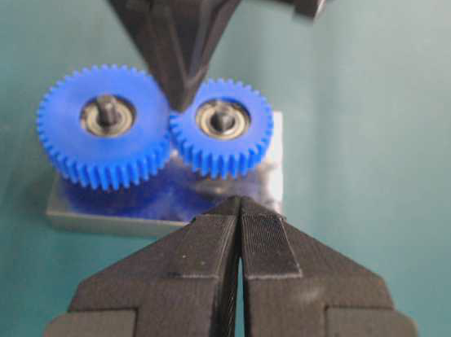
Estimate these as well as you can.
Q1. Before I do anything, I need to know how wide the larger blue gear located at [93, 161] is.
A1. Close to 75 mm.

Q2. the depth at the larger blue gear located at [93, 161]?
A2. Somewhere near 291 mm.

